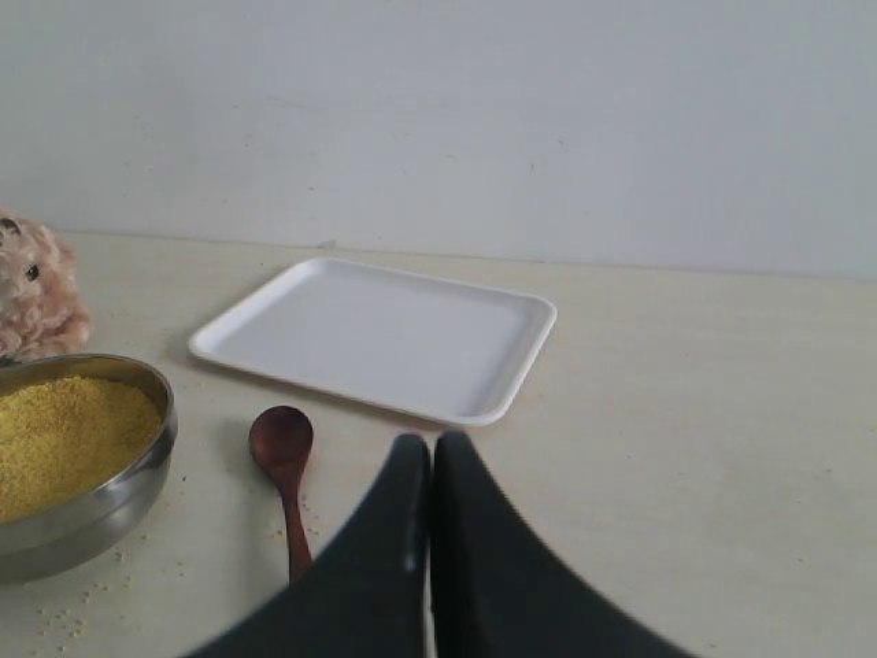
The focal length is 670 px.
Question: How much space is there between your fingertips and the tray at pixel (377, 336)? In inches, please.
Answer: 17.1 inches

Question: How far away along the pointing direction is the spoon from the gripper fingertips? In inches, please.
Answer: 10.4 inches

Question: How far forward until the jaws are level with the bowl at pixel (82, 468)? In inches, please.
Answer: 7.9 inches

Question: Do you need to move left to be aligned with the bowl? Yes or no?
Answer: Yes

Question: Give the horizontal offset in the image from the fingertips to the spoon. In inches, please.
Answer: Left by 3.6 inches

